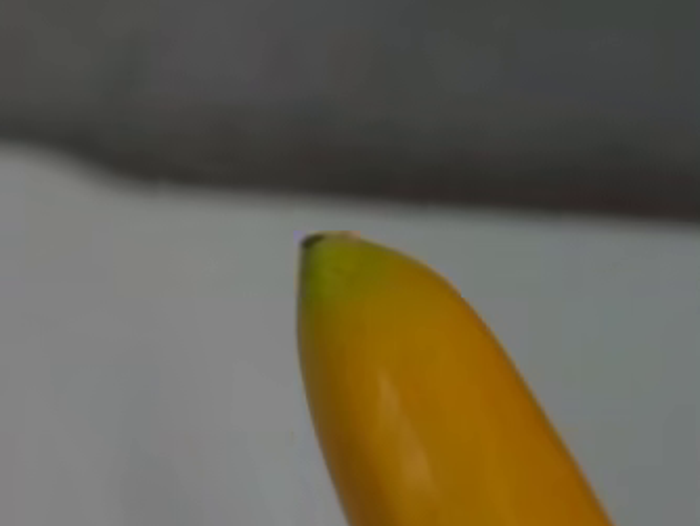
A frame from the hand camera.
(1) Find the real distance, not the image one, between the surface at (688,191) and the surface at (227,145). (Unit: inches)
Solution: Around 9.2 inches, point to point.
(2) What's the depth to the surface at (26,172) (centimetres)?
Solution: The camera is 54.2 centimetres from the surface at (26,172).
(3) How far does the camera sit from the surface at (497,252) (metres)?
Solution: Around 0.568 metres.
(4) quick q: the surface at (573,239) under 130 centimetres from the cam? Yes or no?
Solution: Yes.
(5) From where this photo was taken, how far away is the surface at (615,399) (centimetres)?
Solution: It's 50.8 centimetres away.
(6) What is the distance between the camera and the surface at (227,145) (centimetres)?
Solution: The surface at (227,145) sits about 58.9 centimetres away.
